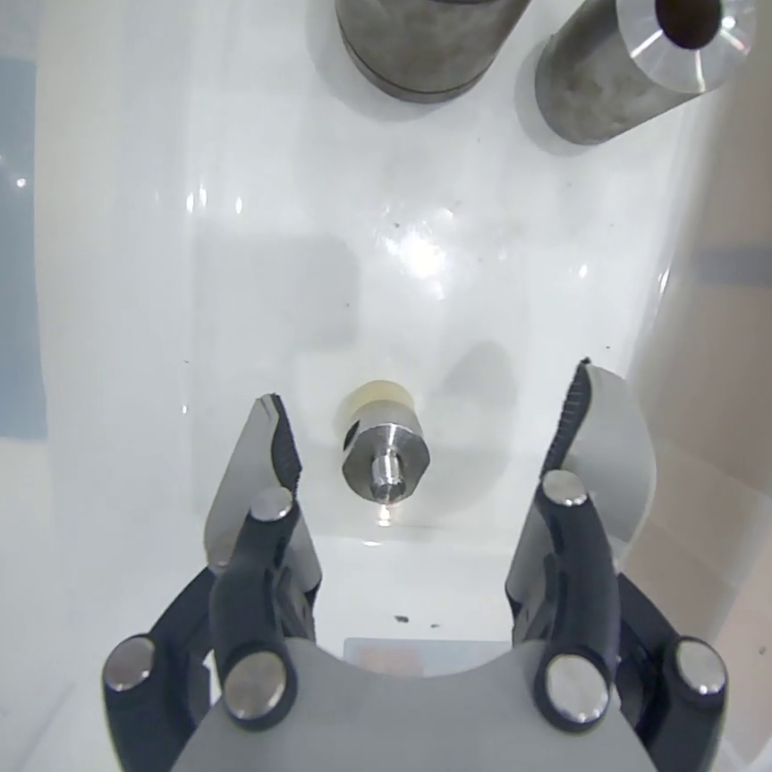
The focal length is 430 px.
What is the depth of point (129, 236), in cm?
13.5
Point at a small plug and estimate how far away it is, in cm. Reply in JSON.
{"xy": [381, 459], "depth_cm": 11.7}
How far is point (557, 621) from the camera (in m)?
0.065
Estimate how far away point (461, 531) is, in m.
0.187
